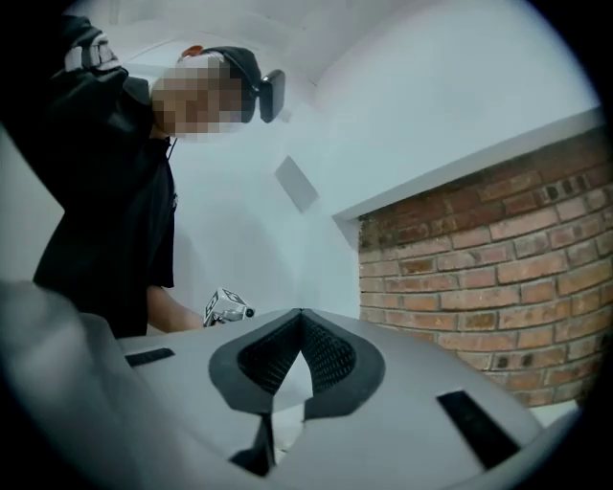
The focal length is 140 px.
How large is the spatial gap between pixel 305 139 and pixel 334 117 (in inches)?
8.73

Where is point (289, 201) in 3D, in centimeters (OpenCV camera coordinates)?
(-7.4, -18.5, 63.7)

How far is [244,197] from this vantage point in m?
0.540

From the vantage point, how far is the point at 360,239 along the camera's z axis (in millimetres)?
610

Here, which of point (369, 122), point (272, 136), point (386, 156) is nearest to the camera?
point (386, 156)

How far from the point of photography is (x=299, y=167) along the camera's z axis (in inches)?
21.44

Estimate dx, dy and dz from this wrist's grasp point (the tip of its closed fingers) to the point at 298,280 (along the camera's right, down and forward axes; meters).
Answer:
(-0.025, 0.101, 0.463)

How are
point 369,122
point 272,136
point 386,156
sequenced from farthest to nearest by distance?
point 272,136 > point 369,122 > point 386,156

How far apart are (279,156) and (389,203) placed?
56.6 cm

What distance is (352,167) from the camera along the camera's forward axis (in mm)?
508

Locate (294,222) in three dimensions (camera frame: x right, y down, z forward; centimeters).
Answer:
(-5.1, -8.7, 61.9)

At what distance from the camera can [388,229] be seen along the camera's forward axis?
1.672 ft

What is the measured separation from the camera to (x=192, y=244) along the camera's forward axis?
40.8 centimetres

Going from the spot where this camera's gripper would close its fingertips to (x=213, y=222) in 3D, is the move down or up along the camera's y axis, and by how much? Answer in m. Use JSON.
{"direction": "up", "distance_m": 0.124}

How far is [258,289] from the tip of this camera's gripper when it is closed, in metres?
0.430

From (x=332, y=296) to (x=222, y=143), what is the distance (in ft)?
2.642

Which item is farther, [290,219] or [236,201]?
[290,219]

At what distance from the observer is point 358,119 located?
20.27 inches

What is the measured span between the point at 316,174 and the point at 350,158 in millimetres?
164

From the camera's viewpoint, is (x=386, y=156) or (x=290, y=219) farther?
(x=290, y=219)

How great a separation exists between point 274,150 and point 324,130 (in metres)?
0.327

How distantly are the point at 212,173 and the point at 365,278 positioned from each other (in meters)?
0.747

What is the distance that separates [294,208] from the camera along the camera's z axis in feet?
2.095

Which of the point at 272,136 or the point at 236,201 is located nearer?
the point at 236,201

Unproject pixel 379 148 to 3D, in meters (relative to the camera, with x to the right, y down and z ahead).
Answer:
(0.254, -0.324, 0.418)

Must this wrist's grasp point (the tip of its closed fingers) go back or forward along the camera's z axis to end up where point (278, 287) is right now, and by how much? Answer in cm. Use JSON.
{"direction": "forward", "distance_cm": 41.8}

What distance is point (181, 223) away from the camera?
39.7 cm
